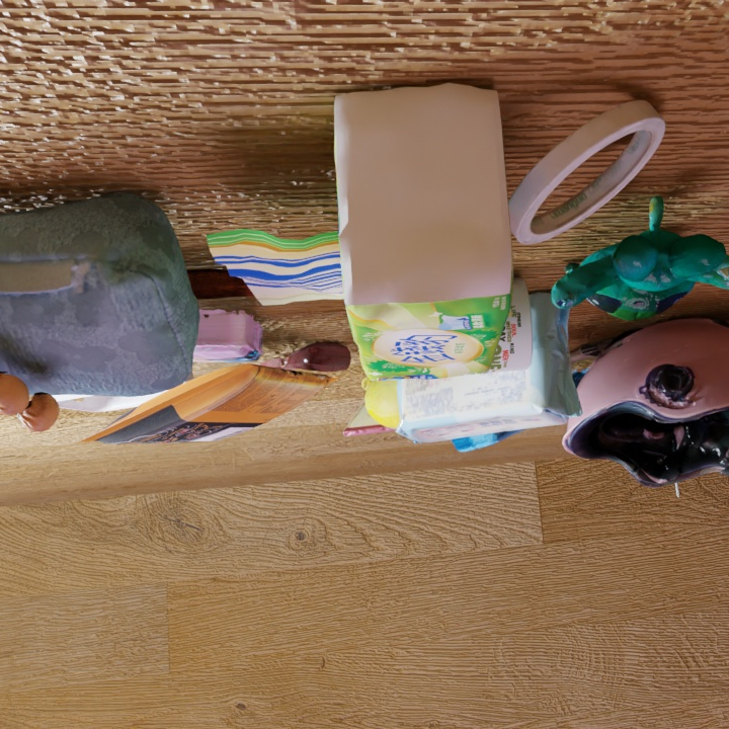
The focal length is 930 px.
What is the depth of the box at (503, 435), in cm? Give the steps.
Endpoints: (454, 449), (585, 374)
Real size ≈ 18.7 cm
Size in pixels = √((585 − 454)² + (449 − 374)²) = 151 px
Distance from the camera = focal length × real size / size in pixels = 930 × 18.7 / 151 = 115.2 cm
